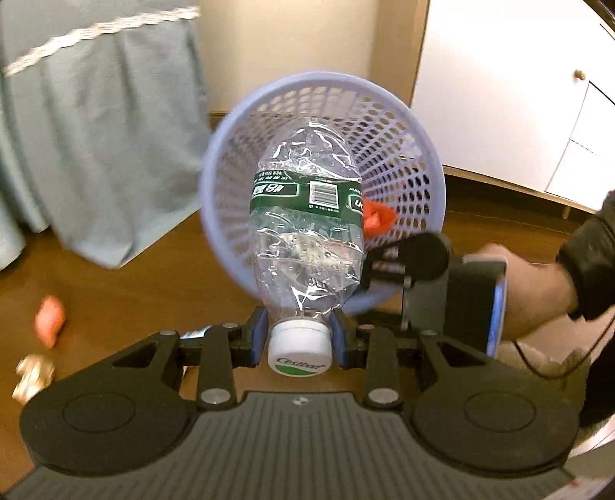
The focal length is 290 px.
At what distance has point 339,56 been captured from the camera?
56.8 centimetres

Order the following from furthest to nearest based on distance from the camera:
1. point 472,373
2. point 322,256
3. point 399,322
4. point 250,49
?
point 250,49 → point 399,322 → point 322,256 → point 472,373

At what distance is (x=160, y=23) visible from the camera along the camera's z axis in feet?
0.90

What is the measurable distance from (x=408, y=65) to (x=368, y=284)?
1.036 feet

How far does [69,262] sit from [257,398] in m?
0.54

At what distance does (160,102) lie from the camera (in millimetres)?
350

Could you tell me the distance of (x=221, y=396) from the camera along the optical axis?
6.1 centimetres

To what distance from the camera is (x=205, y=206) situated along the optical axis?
0.24 m

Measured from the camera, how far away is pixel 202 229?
477mm

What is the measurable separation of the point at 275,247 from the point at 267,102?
0.533 feet

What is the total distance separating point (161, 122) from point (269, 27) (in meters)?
0.38

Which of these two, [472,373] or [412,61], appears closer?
[472,373]

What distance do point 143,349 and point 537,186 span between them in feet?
2.15

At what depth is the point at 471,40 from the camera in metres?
0.28

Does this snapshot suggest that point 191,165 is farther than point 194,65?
Yes

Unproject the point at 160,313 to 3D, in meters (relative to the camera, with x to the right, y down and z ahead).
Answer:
(-0.198, 0.088, 0.354)

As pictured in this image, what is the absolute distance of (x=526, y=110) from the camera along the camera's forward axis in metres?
0.34

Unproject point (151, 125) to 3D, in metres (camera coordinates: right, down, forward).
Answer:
(-0.229, -0.184, 0.359)

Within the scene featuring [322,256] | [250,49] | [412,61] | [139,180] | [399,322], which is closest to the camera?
[322,256]

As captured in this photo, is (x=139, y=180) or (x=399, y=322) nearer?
(x=399, y=322)

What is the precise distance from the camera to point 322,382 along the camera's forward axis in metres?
0.30

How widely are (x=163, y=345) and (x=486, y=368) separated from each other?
98mm

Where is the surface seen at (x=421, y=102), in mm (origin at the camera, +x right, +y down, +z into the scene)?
(176, -221, 371)
